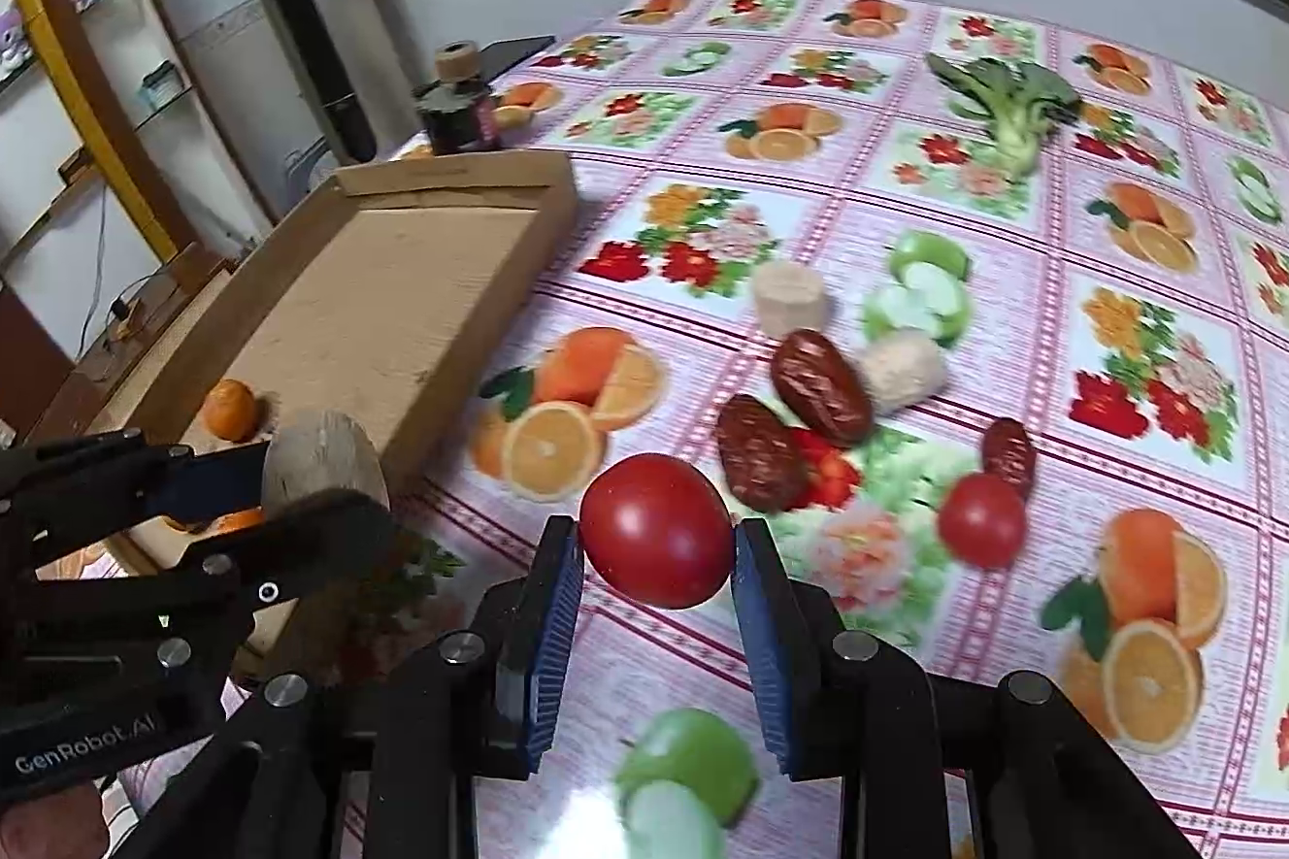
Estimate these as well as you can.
- Which lies at the greater depth: the leafy green vegetable located at (1022, 100) or the date located at (817, 384)?
- That's the leafy green vegetable.
- Which lies at the greater depth: the red tomato located at (655, 529) or the brown cardboard box?
- That's the brown cardboard box.
- For my lab report, what is the width of the red tomato located at (655, 529)?
- Close to 0.028 meters.
- How wide is the date located at (817, 384) where the fingers would close on it?
- Somewhere near 0.026 meters.
